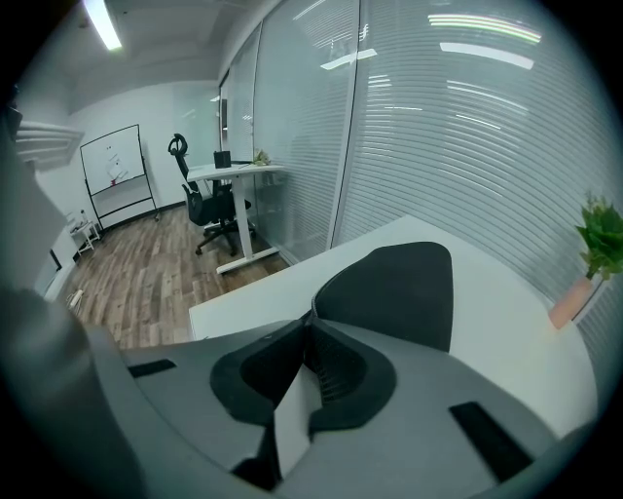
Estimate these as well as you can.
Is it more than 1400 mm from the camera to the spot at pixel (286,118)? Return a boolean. False
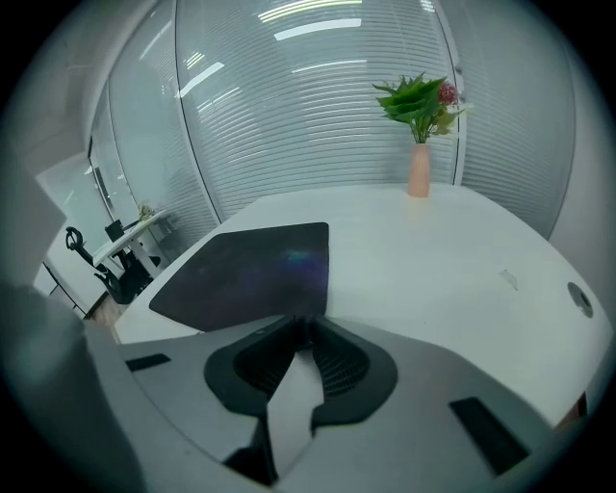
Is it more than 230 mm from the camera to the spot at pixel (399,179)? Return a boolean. True
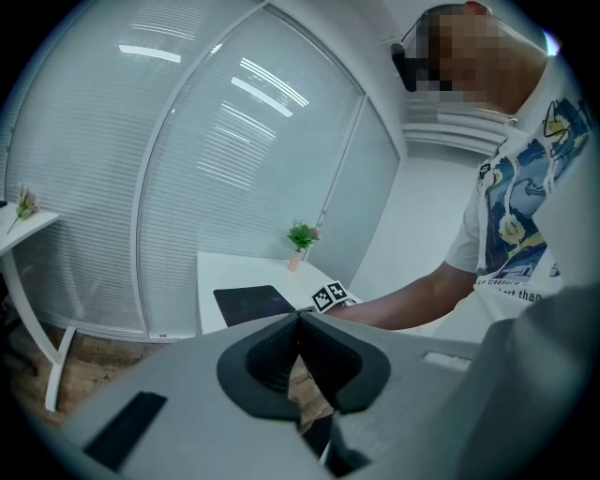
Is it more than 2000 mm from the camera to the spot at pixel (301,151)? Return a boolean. False
